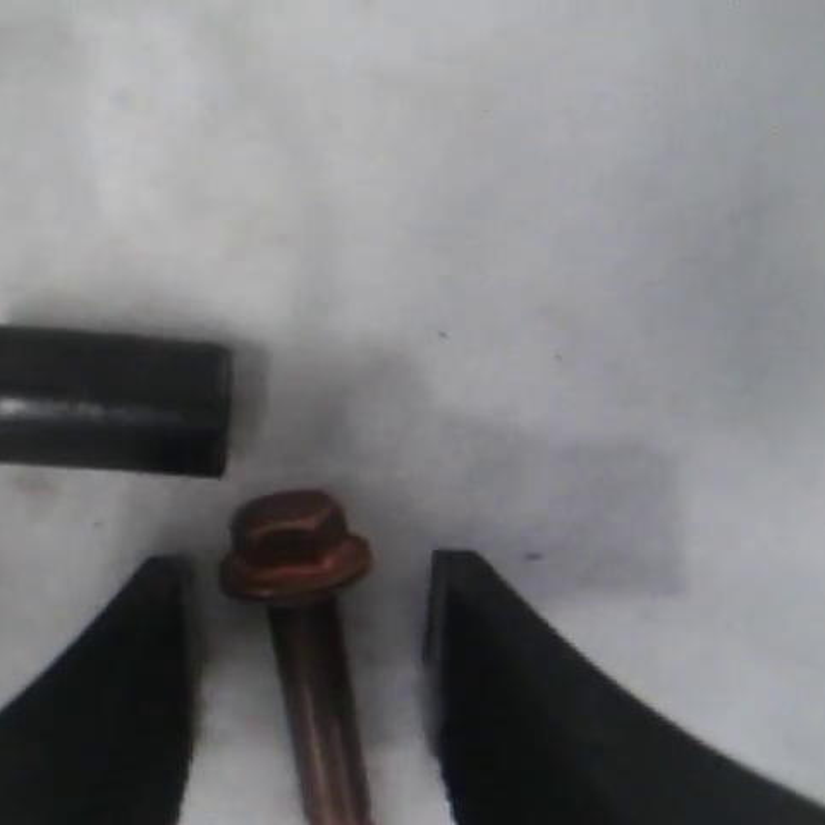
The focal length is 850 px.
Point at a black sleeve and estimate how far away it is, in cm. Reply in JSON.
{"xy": [85, 403], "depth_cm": 9.9}
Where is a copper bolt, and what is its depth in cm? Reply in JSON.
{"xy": [323, 715], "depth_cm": 11.2}
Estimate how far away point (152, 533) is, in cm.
11.9
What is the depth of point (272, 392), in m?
0.118
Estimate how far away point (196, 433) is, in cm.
9.9
